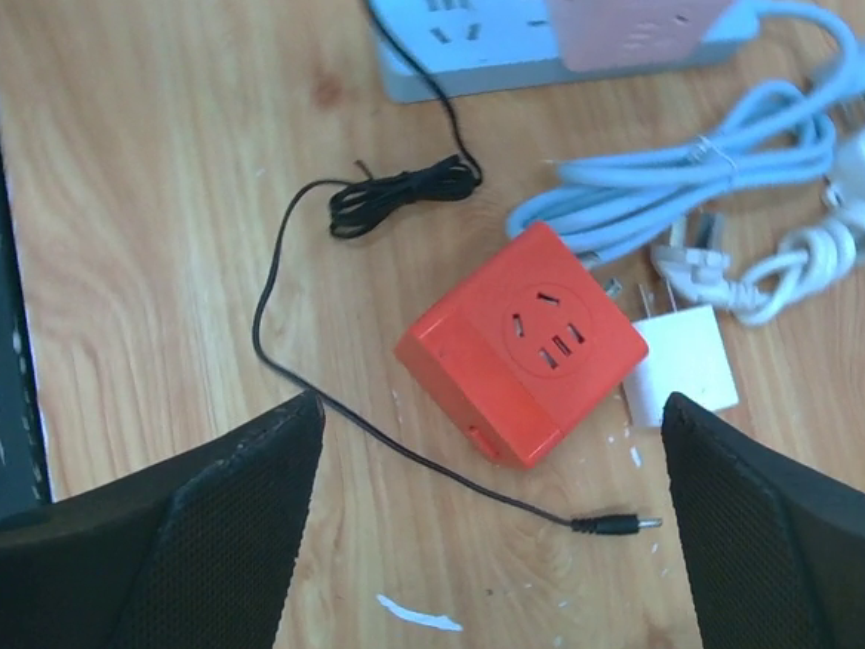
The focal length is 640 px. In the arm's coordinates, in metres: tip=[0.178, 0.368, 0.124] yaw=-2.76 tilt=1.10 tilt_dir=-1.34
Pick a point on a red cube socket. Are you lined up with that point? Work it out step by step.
Red cube socket: pixel (520, 348)
Spot straight below the gripper: (424, 426)
Offset right in the picture ≈ 0.021 m
Offset up in the picture ≈ 0.022 m
Picture right, in the arm's axes = (cos(yaw), sin(yaw)) = (cos(-2.76), sin(-2.76)) = (-0.928, -0.372)
Picture up, in the arm's axes = (-sin(yaw), cos(yaw)) = (0.372, -0.928)
Move = offset right × picture right + offset up × picture up = 0.021 × (-0.928, -0.372) + 0.022 × (0.372, -0.928) = (-0.011, -0.028) m
Goal = tip + move = (0.178, 0.368) + (-0.011, -0.028) = (0.167, 0.340) m
Distance to move = √((-0.011)² + (-0.028)²) = 0.030 m
Lined up (within 0.02 m)? 0.030 ≥ 0.02, so no
